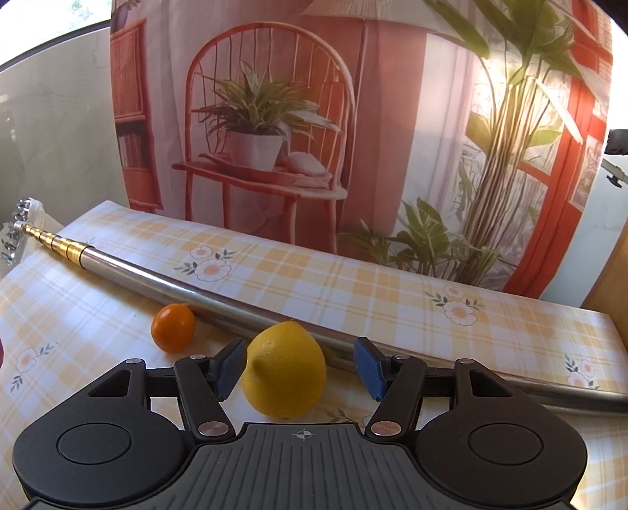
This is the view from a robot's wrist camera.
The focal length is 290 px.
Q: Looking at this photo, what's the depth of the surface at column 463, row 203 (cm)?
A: Maybe 49 centimetres.
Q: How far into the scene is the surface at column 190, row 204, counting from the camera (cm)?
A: Close to 77 centimetres.
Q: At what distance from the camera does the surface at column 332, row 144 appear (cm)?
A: It's 53 centimetres away.
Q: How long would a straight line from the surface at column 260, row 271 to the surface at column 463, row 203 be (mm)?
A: My estimate is 416 millimetres.
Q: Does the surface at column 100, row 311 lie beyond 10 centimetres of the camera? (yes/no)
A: yes
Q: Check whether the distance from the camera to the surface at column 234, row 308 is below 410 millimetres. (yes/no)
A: yes
